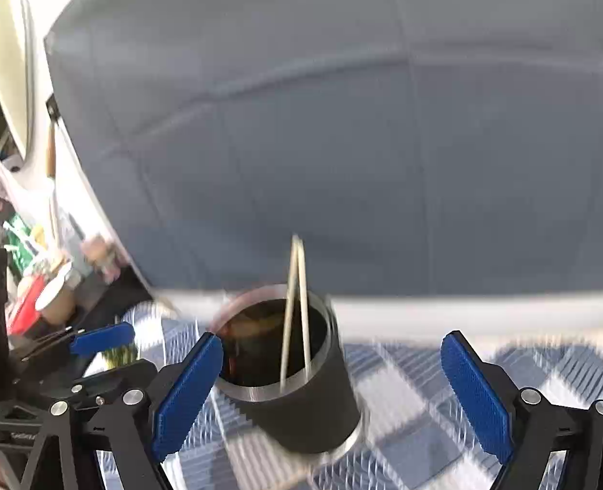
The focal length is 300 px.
Find the depth of the surface at x=482, y=194.
Answer:
Approximately 26.2 centimeters
Does the camera see the surface at x=422, y=89 from a shorter distance than the surface at x=100, y=220? Write 1 for yes and 0 for no.
Answer:
1
Determine whether the surface at x=314, y=7 is located at a distance greater than 40 centimeters from the camera. Write 1 for yes and 0 for no.
Answer:
0
Distance of the surface at x=515, y=194 from the lens?
Answer:
Approximately 24.7 centimeters
Quick one: depth of the surface at x=191, y=19?
Answer:
Approximately 24.1 centimeters
please estimate depth for the surface at x=385, y=432
Answer:
Approximately 25.8 centimeters
what is distance between the surface at x=385, y=432 and the surface at x=515, y=194
Answer:
Approximately 28.6 centimeters
